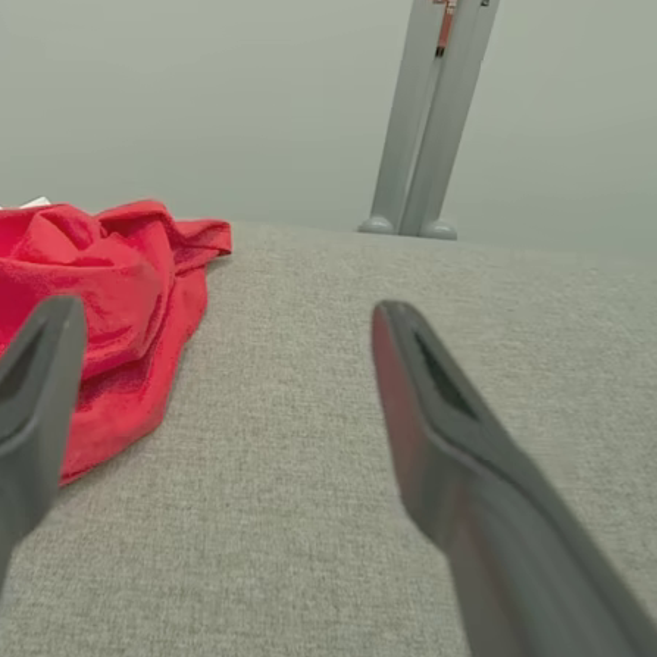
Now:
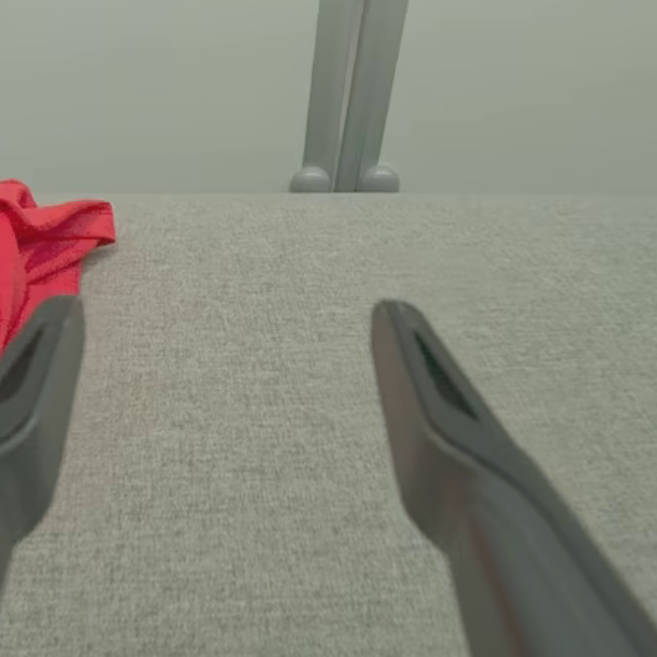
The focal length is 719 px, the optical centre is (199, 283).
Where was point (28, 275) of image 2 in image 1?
[175, 268]
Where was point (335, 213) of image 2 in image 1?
[403, 250]
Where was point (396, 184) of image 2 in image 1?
[453, 236]
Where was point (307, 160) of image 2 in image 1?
[375, 211]
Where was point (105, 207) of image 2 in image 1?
[225, 227]
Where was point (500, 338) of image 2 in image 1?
[529, 351]
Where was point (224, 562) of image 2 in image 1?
[317, 469]
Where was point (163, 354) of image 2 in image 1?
[271, 336]
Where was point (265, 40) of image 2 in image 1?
[348, 103]
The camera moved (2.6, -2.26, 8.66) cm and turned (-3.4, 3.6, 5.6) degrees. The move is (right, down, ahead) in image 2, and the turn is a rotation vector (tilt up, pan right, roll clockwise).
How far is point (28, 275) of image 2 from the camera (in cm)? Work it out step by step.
Match in image 1: (175, 268)
Lens distortion: small
With the camera's turn undone = (175, 268) rotated by (3.4, -3.6, -5.6) degrees = (126, 230)
Shift in x = 126 - 28 = 98 px
Pixels from centre = 126 - 199 = -73 px
Depth = (focal length × move right - pixels from centre × move ahead) / shift = (719 × 2.6 - (-73) × 8.66) / 98 = (1869.4 - (-632.18)) / 98 = 2501.58 / 98 = 25.5 cm
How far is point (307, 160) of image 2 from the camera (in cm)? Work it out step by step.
Match in image 1: (375, 211)
Lens distortion: small
With the camera's turn undone = (375, 211) rotated by (3.4, -3.6, -5.6) degrees = (319, 154)
Shift in x = 319 - 307 = 12 px
Pixels from centre = 319 - 199 = 120 px
Depth = (focal length × move right - pixels from centre × move ahead) / shift = (719 × 2.6 - 120 × 8.66) / 12 = (1869.4 - 1039.2) / 12 = 830.2 / 12 = 69.2 cm
